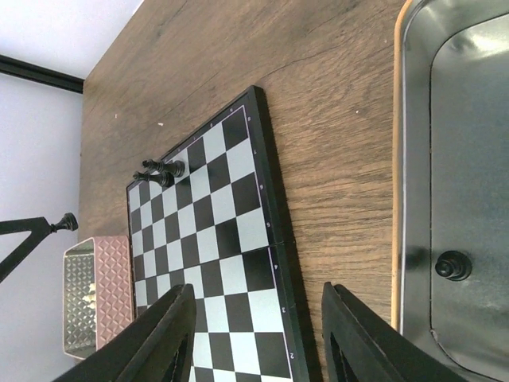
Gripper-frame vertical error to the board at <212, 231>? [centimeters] down: 9.0 centimeters
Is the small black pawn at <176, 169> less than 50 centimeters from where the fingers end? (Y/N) Y
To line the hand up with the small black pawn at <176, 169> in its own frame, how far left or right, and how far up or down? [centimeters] left: 8.9 centimeters / down: 5.1 centimeters
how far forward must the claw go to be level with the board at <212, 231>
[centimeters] roughly 18.3 centimeters
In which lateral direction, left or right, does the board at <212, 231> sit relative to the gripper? left
